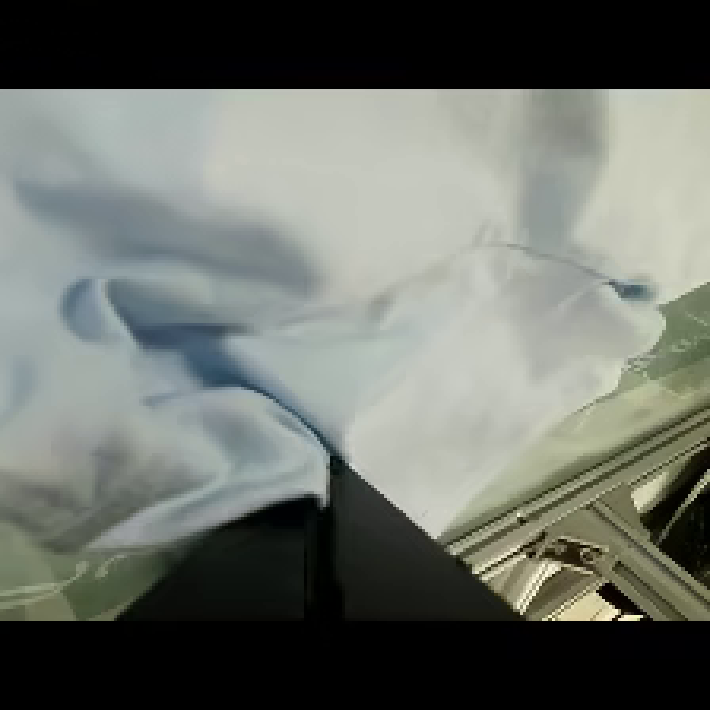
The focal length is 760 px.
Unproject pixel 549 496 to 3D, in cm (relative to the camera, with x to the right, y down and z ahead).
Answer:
(9.9, 5.8, 34.4)

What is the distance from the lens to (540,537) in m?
0.338

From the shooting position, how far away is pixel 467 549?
0.313m

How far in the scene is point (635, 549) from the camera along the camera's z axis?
1.098 ft

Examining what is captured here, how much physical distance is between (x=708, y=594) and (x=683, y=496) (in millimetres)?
248

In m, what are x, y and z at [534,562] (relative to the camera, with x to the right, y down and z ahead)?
(0.091, 0.088, 0.341)

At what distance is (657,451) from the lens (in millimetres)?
408

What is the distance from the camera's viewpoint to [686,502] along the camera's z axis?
527mm

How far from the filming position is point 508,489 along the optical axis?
1.047 ft

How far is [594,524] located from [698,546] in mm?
263

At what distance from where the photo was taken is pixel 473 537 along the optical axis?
0.316 meters

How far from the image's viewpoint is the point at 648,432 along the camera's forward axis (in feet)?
1.317

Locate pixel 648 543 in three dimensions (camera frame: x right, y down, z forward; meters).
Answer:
(0.141, 0.078, 0.338)

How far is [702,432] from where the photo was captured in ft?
1.464
